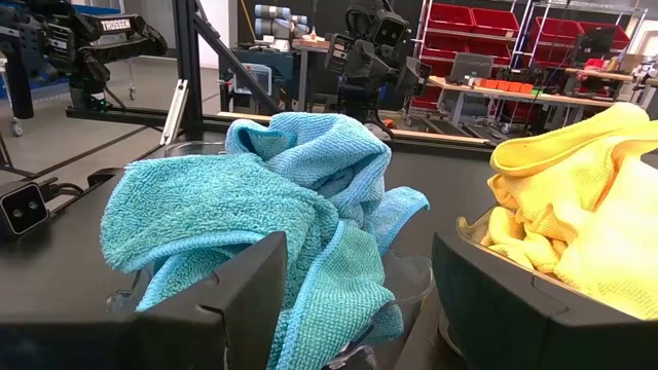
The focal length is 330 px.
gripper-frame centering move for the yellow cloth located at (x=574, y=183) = right by 0.185m / down by 0.034m
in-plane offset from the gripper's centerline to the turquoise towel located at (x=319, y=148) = left by 0.018m / up by 0.003m
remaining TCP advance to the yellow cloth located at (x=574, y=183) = 0.155m
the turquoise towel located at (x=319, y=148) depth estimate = 0.219m
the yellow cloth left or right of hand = right
